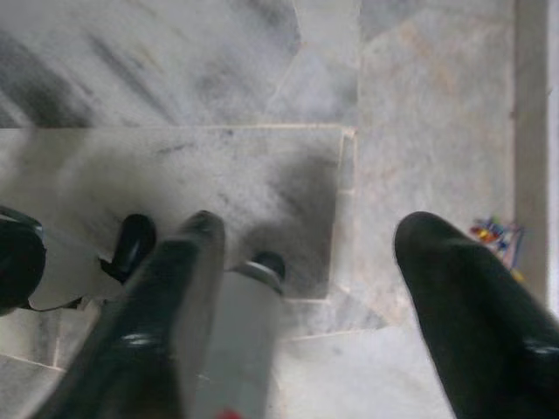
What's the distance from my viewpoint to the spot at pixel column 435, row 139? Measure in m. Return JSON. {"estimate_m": 0.655}
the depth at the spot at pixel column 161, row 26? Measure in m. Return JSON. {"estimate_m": 0.700}
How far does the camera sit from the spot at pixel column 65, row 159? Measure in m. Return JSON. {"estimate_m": 0.681}
